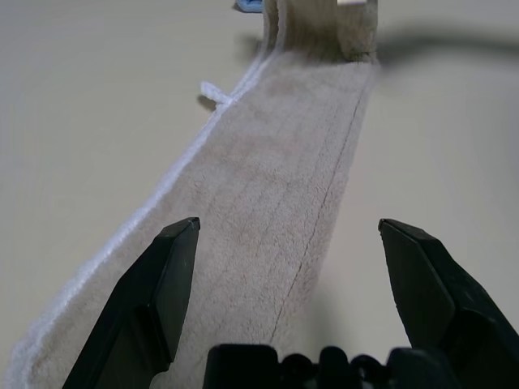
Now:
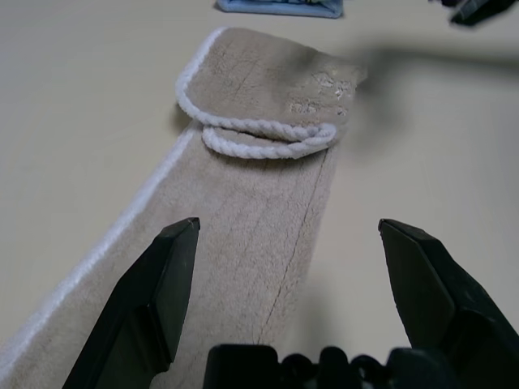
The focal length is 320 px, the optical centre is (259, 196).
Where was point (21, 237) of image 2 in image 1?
[56, 214]
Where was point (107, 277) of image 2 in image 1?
[136, 251]
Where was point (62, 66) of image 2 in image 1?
[91, 61]
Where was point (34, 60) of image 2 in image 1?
[66, 56]
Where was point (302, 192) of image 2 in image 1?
[322, 177]
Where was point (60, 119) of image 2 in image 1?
[90, 109]
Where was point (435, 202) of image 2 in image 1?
[452, 188]
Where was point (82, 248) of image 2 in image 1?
[112, 225]
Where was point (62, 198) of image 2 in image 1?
[93, 180]
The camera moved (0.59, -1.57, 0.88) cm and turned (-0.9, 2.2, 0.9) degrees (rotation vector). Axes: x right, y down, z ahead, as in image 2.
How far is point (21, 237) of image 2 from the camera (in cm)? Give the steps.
Same point in image 1: (56, 214)
Lens distortion: small
Corrected for the turn = (56, 214) rotated by (0.9, -2.2, -0.9) degrees = (39, 213)
Shift in y = 213 - 237 = -24 px
Pixels from centre = 213 - 196 = 17 px
Depth = (focal length · move down - pixels from centre · move ahead) / shift = (320 · (-1.57) - 17 · 0.88) / (-24) = (-502.4 - 14.96) / (-24) = -517.36 / (-24) = 21.6 cm
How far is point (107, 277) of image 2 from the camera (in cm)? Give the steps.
Same point in image 1: (136, 251)
Lens distortion: small
Corrected for the turn = (136, 251) rotated by (0.9, -2.2, -0.9) degrees = (123, 249)
Shift in y = 249 - 277 = -28 px
Pixels from centre = 249 - 196 = 53 px
Depth = (focal length · move down - pixels from centre · move ahead) / shift = (320 · (-1.57) - 53 · 0.88) / (-28) = (-502.4 - 46.64) / (-28) = -549.04 / (-28) = 19.6 cm
